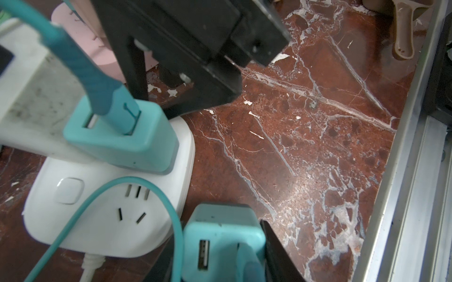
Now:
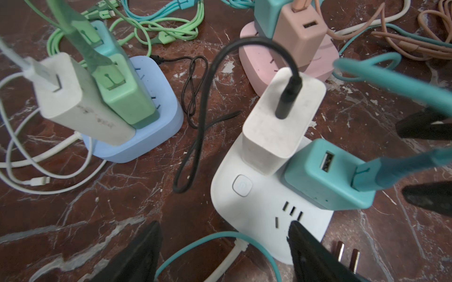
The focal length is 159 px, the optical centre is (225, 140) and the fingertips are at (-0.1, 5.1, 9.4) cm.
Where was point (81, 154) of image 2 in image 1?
out of view
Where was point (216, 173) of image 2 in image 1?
[31, 192]
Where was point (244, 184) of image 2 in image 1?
[70, 189]
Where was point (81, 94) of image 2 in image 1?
out of view
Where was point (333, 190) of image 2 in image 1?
[104, 146]
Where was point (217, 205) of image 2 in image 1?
[35, 231]
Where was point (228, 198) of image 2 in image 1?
[50, 215]
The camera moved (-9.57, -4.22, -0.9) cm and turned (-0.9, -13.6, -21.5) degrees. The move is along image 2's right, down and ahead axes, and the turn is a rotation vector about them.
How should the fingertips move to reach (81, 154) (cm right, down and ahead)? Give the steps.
Match in image 1: out of view, so can't triangulate
Depth by eye ≈ 18.4 cm
Right of the camera = (x − centre x) × depth / focal length = (81 − 225) × 18.4 / 159 = -16.7 cm
Down from the camera = (y − centre y) × depth / focal length = (154 − 140) × 18.4 / 159 = 1.6 cm
Offset = (right, down, depth) − fingertips = (-16.7, 1.6, 18.4) − (-0.1, 5.1, 9.4) = (-16.6, -3.5, 9.0) cm
Between the fingers? no
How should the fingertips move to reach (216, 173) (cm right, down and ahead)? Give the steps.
Match in image 1: (31, 192)
Lens distortion: small
Corrected for the turn = (31, 192) rotated by (0.9, 13.6, 21.5) degrees = (101, 126)
Disparity in x = 101 − 216 = -115 px
Pixels from centre = 101 − 225 = -124 px
Depth = (focal length × move right − pixels from centre × move ahead) / disparity = (159 × (-9.57) − (-124) × (-0.9)) / (-115) = (-1521.63 − 111.6) / (-115) = -1633.23 / (-115) = 14.2 cm
Right of the camera = (x − centre x) × depth / focal length = (216 − 225) × 14.2 / 159 = -0.8 cm
Down from the camera = (y − centre y) × depth / focal length = (173 − 140) × 14.2 / 159 = 2.9 cm
Offset = (right, down, depth) − fingertips = (-0.8, 2.9, 14.2) − (-0.1, 5.1, 9.4) = (-0.7, -2.2, 4.8) cm
Between the fingers? no
